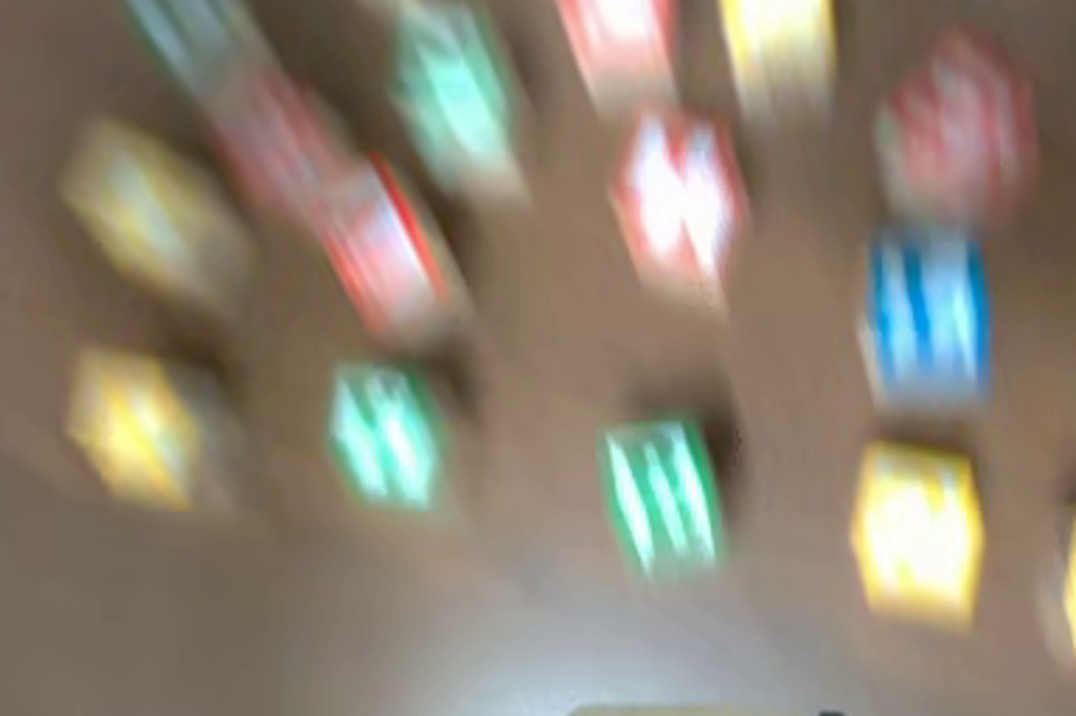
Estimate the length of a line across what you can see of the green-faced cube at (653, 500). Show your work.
Real span ≈ 3.2 cm
Opposite edges: (611, 508), (716, 489)
Apparent span = √((716 - 611)² + (508 - 489)²) = 107 px
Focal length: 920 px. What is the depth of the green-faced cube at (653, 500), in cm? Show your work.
Distance = focal length × real span / apparent span = 920 × 3.2 / 107 = 27.5 cm
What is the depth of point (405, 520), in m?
0.316
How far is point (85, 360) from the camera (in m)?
0.338
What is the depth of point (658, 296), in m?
0.304
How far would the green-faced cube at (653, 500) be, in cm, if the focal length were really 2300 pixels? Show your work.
Distance = focal length × real span / apparent span = 2300 × 3.2 / 107 = 68.8 cm
